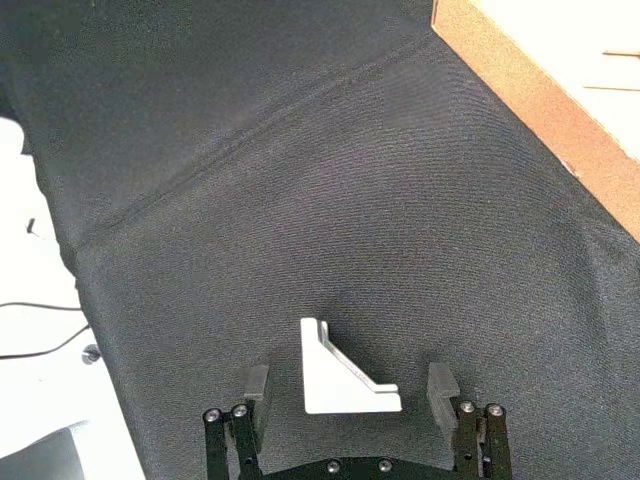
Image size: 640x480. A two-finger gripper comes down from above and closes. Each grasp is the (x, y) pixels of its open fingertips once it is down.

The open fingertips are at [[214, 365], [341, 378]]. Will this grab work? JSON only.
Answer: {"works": false, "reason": "finger_hits_object"}

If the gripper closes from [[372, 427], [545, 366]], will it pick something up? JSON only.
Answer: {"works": false, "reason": "slips"}

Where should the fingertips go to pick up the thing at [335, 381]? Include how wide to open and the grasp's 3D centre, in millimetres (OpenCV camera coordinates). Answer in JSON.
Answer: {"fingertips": [[297, 307], [414, 417]], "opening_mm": 75, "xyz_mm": [16, 57, 190]}

